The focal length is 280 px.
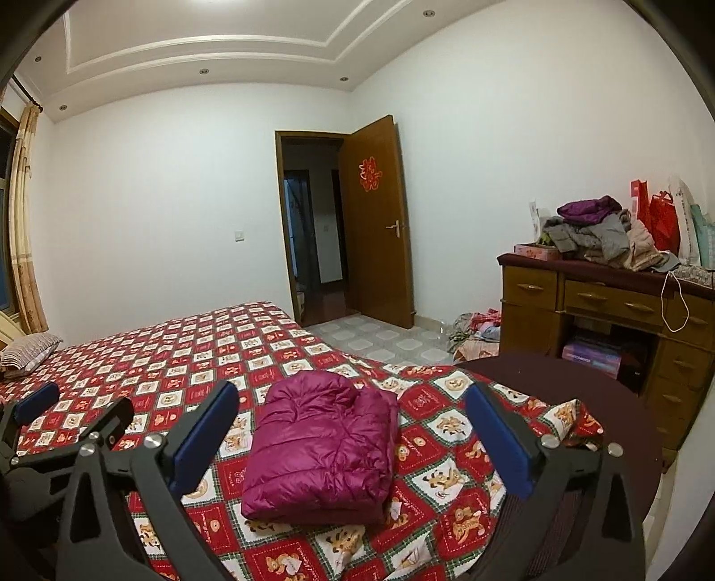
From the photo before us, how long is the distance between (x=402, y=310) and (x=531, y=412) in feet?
6.825

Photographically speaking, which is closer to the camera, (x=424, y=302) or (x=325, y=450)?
(x=325, y=450)

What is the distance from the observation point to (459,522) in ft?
0.667

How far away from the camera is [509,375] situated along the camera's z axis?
17.99 inches

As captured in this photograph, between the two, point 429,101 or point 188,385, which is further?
point 429,101

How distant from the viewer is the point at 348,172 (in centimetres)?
256.3

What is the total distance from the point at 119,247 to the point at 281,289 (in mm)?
1505

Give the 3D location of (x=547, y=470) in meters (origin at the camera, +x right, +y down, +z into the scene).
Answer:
(0.062, 0.052, 0.057)

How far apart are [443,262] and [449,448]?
1753mm

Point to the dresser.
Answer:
[595, 304]

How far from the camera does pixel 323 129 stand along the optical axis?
7.605ft

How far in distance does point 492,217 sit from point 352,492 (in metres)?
1.636

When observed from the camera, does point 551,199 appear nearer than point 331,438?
No

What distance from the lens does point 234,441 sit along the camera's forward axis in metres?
0.398

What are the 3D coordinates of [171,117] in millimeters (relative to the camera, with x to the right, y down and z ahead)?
(-1540, -1608, 1551)

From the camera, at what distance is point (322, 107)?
226.4 cm

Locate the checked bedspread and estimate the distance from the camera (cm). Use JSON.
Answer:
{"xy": [188, 353], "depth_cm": 81.8}

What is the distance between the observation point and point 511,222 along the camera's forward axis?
132.1 cm

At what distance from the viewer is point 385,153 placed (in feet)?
6.730
